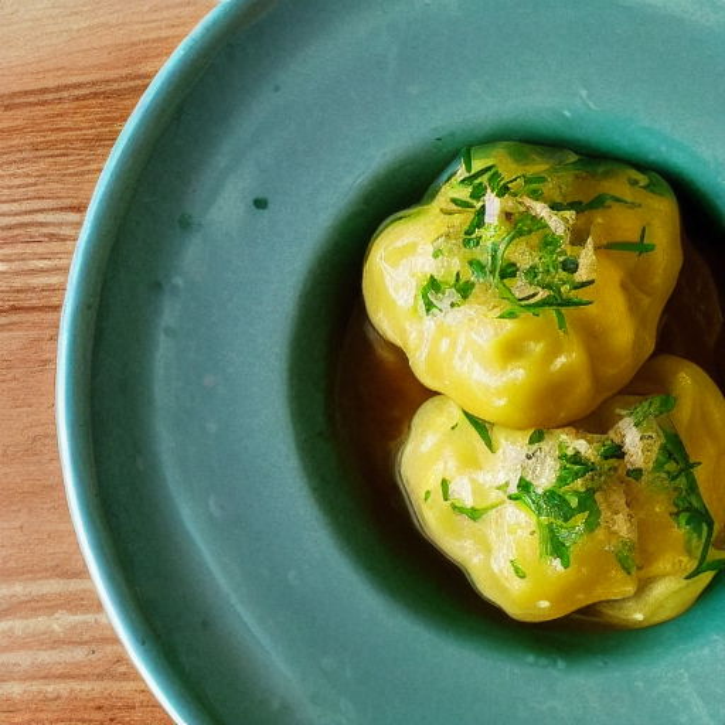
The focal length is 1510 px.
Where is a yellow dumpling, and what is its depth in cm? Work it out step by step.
Location: (527, 282)
Endpoints: (380, 330), (677, 231)
Size in the image = sqrt((677 - 380)^2 + (330 - 231)^2) = 313 px
True size: about 5.7 cm
Distance from the camera = focal length * true size / size in the image = 1510 * 5.7 / 313 = 27.5 cm
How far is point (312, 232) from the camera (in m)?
0.273
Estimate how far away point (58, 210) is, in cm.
30.0
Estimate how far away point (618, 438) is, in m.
0.273
